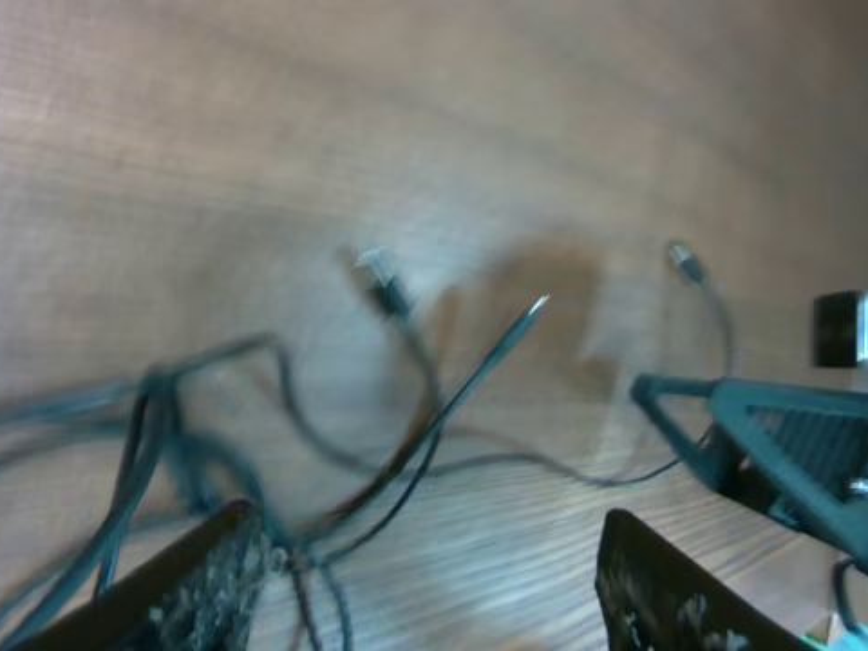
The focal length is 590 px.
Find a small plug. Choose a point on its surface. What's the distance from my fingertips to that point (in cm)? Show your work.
Where the fingertips would meet: pixel (433, 534), depth: about 9.5 cm
Small plug: pixel (375, 268), depth: about 25.0 cm
Forward = object depth - fingertip depth = 25.0 - 9.5 = 15.5 cm
Right of the fingertips: about -2.6 cm
Down from the fingertips: about -5.9 cm
Distance = sqrt(forward^2 + right^2 + down^2) = sqrt(15.5^2 + (-2.6)^2 + (-5.9)^2) = 16.8 cm
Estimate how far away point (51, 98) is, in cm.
17.0
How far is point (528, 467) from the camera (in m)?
0.333
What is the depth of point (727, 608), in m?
0.062
